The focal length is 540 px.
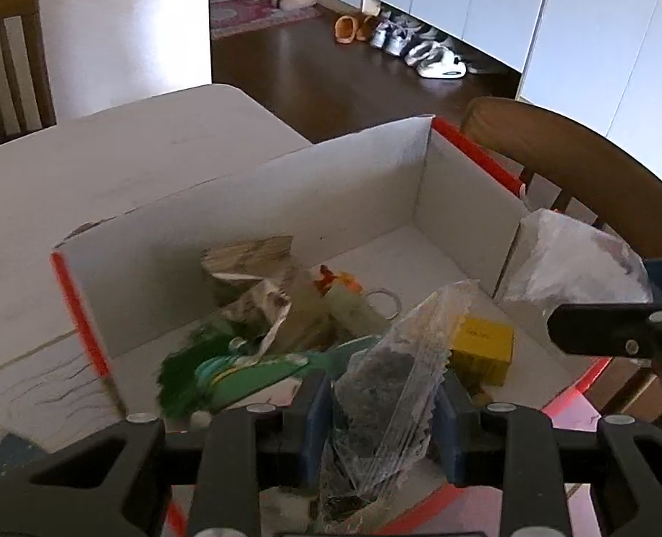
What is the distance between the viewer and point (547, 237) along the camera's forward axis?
0.194 meters

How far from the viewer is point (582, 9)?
1.607m

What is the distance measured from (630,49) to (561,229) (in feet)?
5.842

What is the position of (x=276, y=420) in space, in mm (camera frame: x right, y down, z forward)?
(-12, 32, 110)

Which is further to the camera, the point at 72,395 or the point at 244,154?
the point at 244,154

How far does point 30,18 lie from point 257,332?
3.311ft

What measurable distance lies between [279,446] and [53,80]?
131.9cm

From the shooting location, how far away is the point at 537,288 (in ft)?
0.580

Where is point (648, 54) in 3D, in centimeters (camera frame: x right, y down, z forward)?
(104.5, -71.6, 148.2)

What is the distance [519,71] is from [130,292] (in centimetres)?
202.4

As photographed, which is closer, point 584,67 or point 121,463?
point 121,463

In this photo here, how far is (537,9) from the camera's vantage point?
176.2cm

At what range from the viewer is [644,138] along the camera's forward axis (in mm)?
1651

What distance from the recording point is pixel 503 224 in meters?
0.368

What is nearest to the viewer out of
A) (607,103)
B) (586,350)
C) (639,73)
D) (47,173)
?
(586,350)

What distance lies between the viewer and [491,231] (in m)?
0.381

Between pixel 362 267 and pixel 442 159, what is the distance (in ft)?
0.343

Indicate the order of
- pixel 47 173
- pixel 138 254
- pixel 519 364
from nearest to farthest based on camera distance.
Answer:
pixel 138 254 < pixel 519 364 < pixel 47 173

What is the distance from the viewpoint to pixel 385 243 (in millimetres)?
446

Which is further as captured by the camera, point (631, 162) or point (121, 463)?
point (631, 162)

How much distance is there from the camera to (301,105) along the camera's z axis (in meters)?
2.055

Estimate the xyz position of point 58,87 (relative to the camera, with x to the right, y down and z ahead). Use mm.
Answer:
(-672, -431, 1154)

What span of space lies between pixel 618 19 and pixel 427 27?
1.001 m
